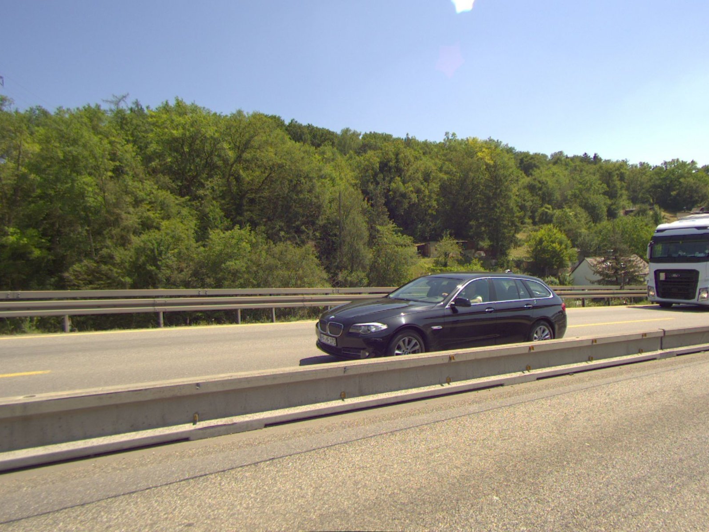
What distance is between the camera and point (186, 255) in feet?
153

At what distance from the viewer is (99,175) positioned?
4671cm

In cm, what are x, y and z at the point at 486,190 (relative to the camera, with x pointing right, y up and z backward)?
(2409, 1320, -7974)

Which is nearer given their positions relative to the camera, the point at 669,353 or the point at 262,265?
the point at 669,353

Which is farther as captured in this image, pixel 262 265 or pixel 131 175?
pixel 131 175

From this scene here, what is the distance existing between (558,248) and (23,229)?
252ft

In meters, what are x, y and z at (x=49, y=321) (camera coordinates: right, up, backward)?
(-30.10, -5.22, -43.01)

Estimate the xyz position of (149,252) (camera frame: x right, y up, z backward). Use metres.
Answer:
(-19.82, 1.27, -42.05)

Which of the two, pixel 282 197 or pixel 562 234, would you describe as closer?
pixel 282 197

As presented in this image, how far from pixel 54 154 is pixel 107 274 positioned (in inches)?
531

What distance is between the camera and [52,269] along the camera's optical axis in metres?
55.0

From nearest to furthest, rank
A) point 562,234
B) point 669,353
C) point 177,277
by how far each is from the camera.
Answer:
point 669,353, point 177,277, point 562,234

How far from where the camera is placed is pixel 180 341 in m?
8.34

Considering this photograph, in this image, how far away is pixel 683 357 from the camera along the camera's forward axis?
25.5ft

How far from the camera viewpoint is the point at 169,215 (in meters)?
45.4

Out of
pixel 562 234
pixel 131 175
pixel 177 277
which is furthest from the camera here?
pixel 562 234

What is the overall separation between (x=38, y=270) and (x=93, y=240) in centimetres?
783

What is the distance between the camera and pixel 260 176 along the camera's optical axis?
58.4 metres

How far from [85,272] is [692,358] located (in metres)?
51.3

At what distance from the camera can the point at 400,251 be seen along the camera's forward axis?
56.9 meters

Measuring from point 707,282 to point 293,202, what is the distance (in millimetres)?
47129

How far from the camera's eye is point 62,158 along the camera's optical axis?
1853 inches

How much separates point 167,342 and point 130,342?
0.65 metres
